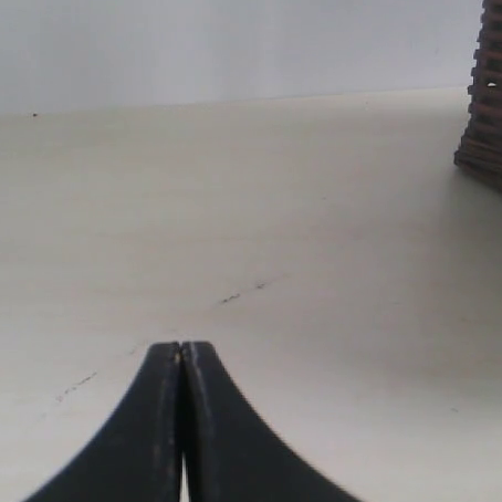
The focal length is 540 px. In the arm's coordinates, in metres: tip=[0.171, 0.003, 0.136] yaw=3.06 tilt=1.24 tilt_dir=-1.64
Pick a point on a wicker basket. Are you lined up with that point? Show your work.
Wicker basket: pixel (499, 96)
Going straight down, the gripper lands: below the image
Error right in the image ≈ 0.236 m
Error up in the image ≈ 0.310 m
Image right, in the arm's axes = (cos(yaw), sin(yaw)) = (cos(3.06), sin(3.06)) = (-0.997, 0.082)
Image up, in the arm's axes = (-sin(yaw), cos(yaw)) = (-0.082, -0.997)
Move = error right * image right + error up * image up = 0.236 * (-0.997, 0.082) + 0.310 * (-0.082, -0.997) = (-0.261, -0.290) m
Goal = tip + move = (0.171, 0.003) + (-0.261, -0.290) = (-0.090, -0.287) m
Length of the move = sqrt((-0.261)^2 + (-0.290)^2) = 0.390 m
Lined up (within 0.02 m)? 0.390 >= 0.02, so no
